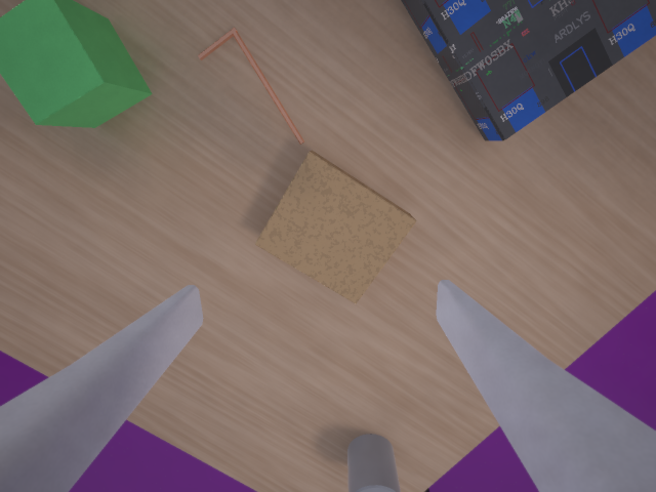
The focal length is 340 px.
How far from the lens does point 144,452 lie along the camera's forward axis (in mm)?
1540

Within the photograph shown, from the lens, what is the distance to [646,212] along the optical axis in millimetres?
240

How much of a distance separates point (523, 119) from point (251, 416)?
315mm

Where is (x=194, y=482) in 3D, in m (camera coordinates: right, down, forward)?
(-0.629, 1.112, 1.584)

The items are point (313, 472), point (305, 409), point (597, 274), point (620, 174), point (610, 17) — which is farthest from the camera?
point (313, 472)

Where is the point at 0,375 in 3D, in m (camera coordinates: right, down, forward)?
(-1.398, 0.554, 1.438)

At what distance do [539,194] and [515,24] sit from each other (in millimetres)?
111

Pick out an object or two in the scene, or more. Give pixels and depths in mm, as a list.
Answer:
- block [67, 64]: 179 mm
- cylinder [372, 464]: 277 mm
- hex key [257, 72]: 219 mm
- box [334, 228]: 225 mm

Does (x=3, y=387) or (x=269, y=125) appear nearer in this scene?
(x=269, y=125)

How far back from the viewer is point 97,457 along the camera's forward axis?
155.9 cm

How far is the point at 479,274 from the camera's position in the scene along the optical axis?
258 millimetres

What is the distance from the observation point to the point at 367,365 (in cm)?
28.6

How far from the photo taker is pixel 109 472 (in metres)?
1.584

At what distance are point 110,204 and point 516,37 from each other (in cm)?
28.8

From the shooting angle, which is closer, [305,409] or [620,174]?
[620,174]

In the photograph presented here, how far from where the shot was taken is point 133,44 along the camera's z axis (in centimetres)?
21.9

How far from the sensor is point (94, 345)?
29.0 centimetres

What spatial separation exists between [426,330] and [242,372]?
0.162m
